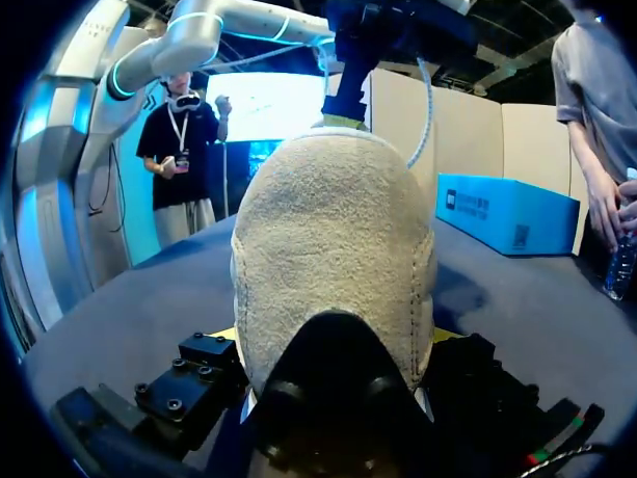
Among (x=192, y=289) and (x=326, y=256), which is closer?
(x=326, y=256)

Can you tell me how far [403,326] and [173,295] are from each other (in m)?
0.238

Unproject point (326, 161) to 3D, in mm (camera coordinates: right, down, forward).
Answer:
(3, -28, 76)

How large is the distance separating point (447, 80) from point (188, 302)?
5.892 m

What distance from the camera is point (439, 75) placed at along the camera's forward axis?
3.413m

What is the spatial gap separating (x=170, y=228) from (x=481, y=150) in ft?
8.370

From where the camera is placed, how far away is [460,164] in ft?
5.443

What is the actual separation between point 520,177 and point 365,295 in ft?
7.857

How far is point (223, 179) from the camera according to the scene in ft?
5.552

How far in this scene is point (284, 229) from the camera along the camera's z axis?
0.076m

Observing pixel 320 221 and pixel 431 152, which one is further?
pixel 431 152

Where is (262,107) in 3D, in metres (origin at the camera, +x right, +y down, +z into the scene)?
(-0.490, -1.093, 1.550)

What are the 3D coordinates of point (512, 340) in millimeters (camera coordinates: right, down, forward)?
(161, 85, 113)

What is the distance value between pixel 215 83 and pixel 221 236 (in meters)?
1.751

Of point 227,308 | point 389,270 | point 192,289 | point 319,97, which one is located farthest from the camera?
point 319,97

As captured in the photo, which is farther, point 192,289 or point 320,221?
point 192,289

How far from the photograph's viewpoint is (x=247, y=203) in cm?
8.3

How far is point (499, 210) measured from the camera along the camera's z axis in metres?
0.308

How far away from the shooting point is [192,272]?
26.0 cm

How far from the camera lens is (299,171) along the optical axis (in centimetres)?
7.6

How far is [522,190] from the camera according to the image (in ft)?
0.828

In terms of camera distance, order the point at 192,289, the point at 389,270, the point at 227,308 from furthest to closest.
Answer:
1. the point at 192,289
2. the point at 227,308
3. the point at 389,270

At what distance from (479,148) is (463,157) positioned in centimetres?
22.7
